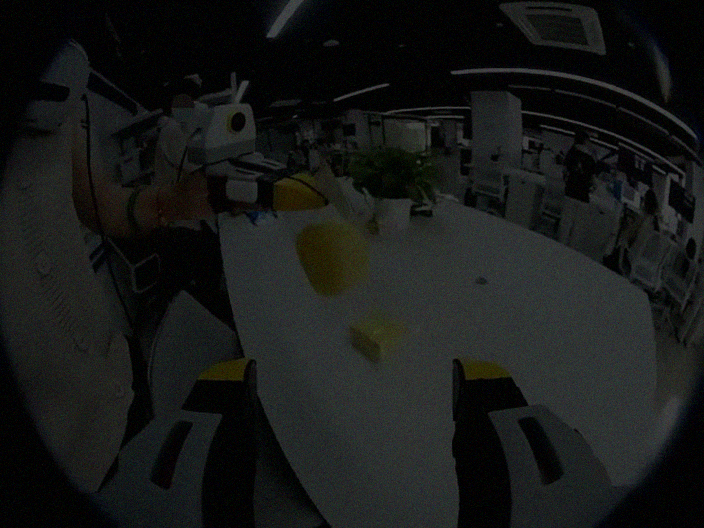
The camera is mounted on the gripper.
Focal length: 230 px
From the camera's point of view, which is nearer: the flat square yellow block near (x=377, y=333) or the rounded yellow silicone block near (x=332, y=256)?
rounded yellow silicone block

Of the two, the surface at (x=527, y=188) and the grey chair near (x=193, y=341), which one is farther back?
surface at (x=527, y=188)

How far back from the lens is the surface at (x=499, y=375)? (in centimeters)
7.3

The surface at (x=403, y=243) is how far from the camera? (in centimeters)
80.3

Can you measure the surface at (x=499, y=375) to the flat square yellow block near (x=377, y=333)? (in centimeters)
34.0

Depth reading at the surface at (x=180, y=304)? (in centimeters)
33.9

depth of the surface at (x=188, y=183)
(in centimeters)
20.6

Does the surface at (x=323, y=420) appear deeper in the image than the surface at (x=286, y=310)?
No.

